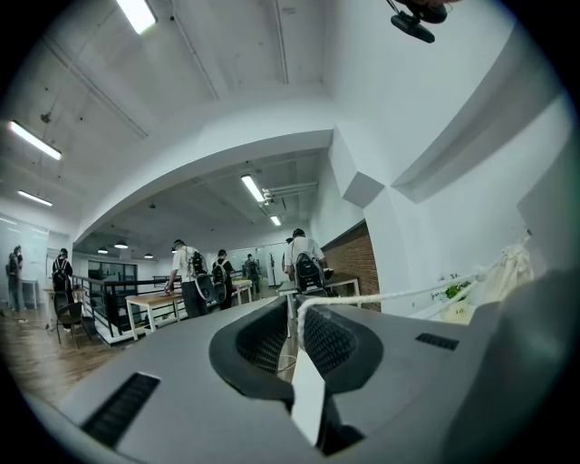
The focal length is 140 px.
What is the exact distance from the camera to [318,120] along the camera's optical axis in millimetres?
1064

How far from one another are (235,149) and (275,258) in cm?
440.4

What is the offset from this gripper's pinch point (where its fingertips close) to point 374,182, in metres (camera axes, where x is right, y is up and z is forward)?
(0.547, 0.365, 0.685)

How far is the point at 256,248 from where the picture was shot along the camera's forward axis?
5.255 metres

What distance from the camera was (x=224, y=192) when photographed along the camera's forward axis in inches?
149.87

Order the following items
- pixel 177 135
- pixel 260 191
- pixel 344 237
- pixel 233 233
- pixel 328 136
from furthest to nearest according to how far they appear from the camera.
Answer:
pixel 233 233 → pixel 260 191 → pixel 344 237 → pixel 177 135 → pixel 328 136

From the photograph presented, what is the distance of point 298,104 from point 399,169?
121.6 centimetres

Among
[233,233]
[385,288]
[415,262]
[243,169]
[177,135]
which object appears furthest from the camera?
[233,233]

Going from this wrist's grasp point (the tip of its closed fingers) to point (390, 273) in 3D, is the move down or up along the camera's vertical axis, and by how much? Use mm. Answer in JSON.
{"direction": "down", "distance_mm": 256}

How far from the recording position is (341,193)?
1186 mm

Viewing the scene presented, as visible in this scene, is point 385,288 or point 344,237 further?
point 344,237

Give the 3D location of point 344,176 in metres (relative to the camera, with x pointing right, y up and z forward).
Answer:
(0.442, 0.436, 1.030)

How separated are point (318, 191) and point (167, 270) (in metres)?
6.283

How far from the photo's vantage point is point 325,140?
3.775 ft

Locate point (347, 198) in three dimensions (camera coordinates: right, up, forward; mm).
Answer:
(509, 284, 1154)

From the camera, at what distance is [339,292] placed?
3130mm

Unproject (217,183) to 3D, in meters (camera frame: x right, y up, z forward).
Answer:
(-1.991, 1.260, 3.364)

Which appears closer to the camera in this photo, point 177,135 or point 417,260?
point 417,260

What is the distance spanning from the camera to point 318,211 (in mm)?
3774

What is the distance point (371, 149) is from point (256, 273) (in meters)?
5.047

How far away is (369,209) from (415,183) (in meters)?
0.413

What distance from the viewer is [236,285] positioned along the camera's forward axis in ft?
11.463

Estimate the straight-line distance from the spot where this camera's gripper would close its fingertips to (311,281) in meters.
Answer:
1.593

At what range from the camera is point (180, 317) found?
8.343 feet

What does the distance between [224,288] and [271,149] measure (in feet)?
10.654

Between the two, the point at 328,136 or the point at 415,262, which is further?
the point at 328,136

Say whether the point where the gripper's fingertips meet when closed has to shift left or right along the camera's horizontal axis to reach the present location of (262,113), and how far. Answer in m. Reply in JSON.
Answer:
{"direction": "left", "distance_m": 0.299}
